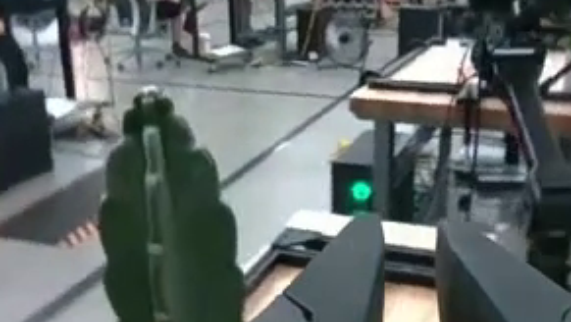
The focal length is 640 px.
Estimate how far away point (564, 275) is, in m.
0.793
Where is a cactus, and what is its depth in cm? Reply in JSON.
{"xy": [169, 254], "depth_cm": 30.2}
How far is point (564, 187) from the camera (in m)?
0.774
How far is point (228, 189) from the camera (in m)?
3.507
